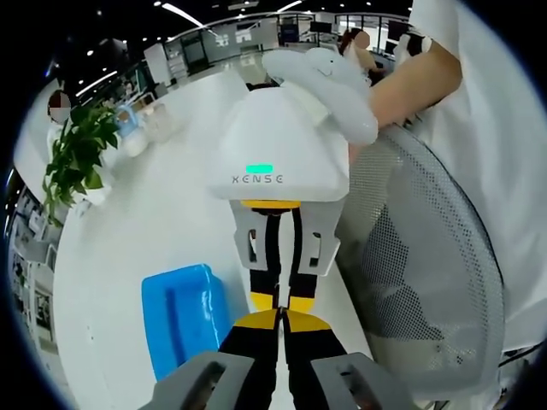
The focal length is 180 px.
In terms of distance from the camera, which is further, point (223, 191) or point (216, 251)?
point (216, 251)

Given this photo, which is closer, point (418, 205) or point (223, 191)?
point (223, 191)

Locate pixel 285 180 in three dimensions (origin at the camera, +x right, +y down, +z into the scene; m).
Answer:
(0.001, -0.014, 0.060)

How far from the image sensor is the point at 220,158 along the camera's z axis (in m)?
0.061

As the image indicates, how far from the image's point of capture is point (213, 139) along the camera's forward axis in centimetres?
42.3

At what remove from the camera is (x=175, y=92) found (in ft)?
2.848

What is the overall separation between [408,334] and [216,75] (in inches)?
61.95

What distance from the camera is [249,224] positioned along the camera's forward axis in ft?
0.447

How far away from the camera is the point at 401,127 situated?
0.165m

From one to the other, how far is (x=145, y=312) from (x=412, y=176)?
15.19 inches

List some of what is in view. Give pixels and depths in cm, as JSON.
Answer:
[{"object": "container", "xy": [184, 317], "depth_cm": 21.3}]

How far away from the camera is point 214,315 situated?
178mm

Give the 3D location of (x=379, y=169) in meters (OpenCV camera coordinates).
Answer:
(0.125, -0.069, 0.205)

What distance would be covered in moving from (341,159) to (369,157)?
178 millimetres

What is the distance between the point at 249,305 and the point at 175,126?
0.658 meters

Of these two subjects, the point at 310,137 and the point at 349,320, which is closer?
the point at 310,137

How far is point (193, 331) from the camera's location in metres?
0.202

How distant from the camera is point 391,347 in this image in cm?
17.7
